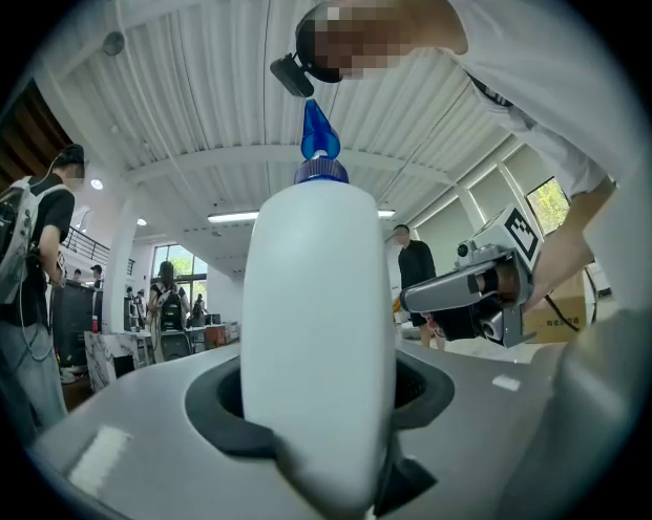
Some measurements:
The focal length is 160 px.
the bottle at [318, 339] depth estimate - 0.06 meters
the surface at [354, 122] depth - 1.57 meters
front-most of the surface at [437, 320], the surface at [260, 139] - the surface at [437, 320]
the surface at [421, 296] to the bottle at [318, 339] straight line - 0.14 meters
